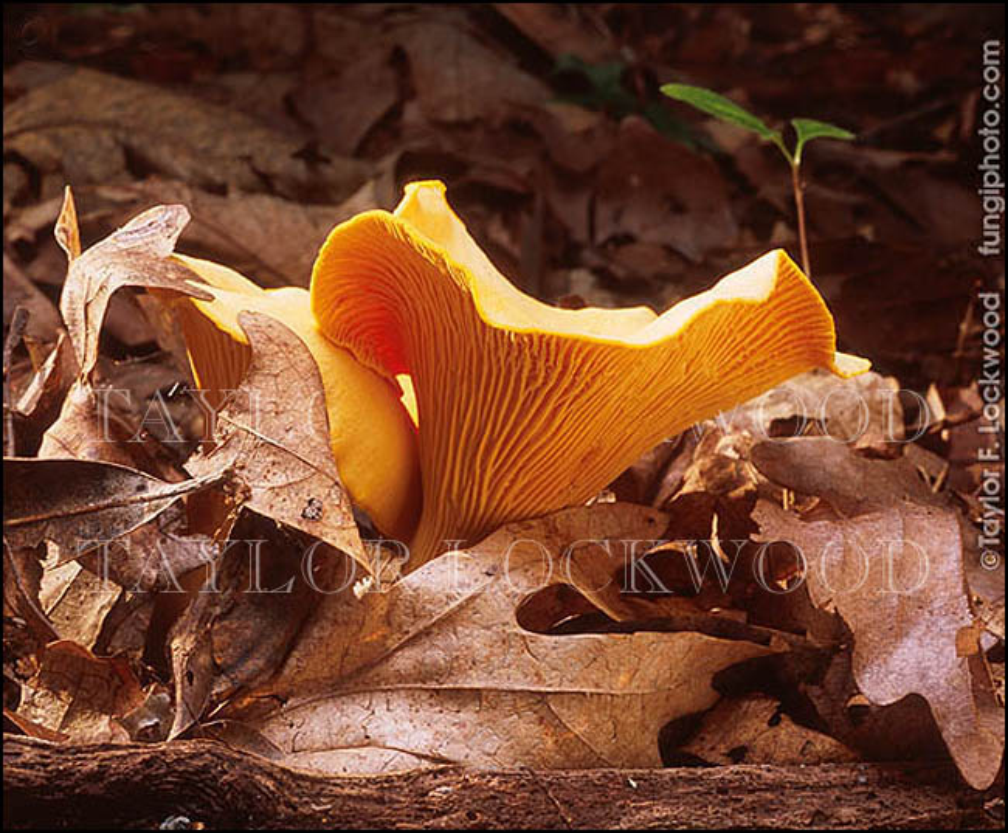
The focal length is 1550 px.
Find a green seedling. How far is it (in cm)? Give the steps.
Position in the image: (768, 135)
Edges: (666, 84), (811, 272)
Size in the image = √((811 - 666)² + (272 - 84)²) = 237 px
True size ≈ 4.4 cm
Depth = focal length × true size / size in the image = 1550 × 4.4 / 237 = 28.8 cm
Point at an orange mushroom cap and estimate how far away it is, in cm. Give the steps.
Position in the image: (543, 363)
Edges: (320, 326), (864, 368)
Size in the image = √((864 - 320)² + (368 - 326)²) = 546 px
True size ≈ 8.0 cm
Depth = focal length × true size / size in the image = 1550 × 8.0 / 546 = 22.7 cm
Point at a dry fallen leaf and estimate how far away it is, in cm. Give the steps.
Position in the image: (484, 667)
Edges: (224, 714), (768, 649)
Size in the image = √((768 - 224)² + (714 - 649)²) = 548 px
True size ≈ 7.7 cm
Depth = focal length × true size / size in the image = 1550 × 7.7 / 548 = 21.8 cm
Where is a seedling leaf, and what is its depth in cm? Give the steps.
Position in the image: (720, 107)
Edges: (664, 84), (779, 135)
Size in the image = √((779 - 664)² + (135 - 84)²) = 126 px
True size ≈ 2.3 cm
Depth = focal length × true size / size in the image = 1550 × 2.3 / 126 = 28.3 cm
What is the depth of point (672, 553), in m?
0.24
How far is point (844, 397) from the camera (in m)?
0.31
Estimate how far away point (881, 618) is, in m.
0.22
